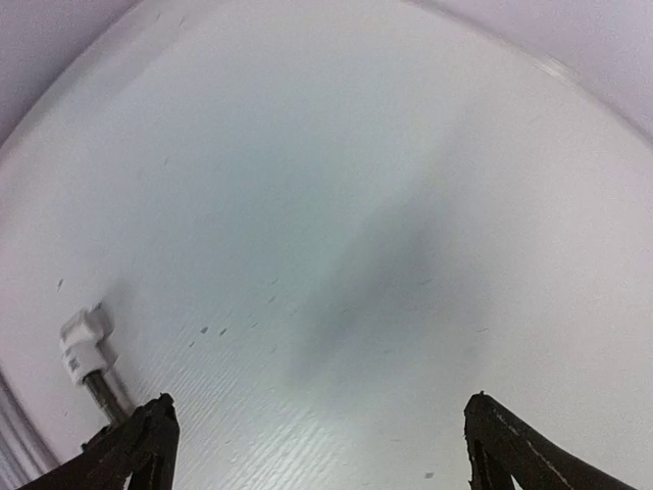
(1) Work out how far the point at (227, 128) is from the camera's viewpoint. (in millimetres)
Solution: Around 323mm.
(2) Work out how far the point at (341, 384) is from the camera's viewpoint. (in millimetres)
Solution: Around 250mm.
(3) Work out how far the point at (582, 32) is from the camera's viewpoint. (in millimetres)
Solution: Around 302mm.
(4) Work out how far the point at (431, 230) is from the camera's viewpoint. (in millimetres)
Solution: Around 274mm.
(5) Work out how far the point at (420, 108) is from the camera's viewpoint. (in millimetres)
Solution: Around 307mm.
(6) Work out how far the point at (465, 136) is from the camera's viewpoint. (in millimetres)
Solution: Around 294mm.
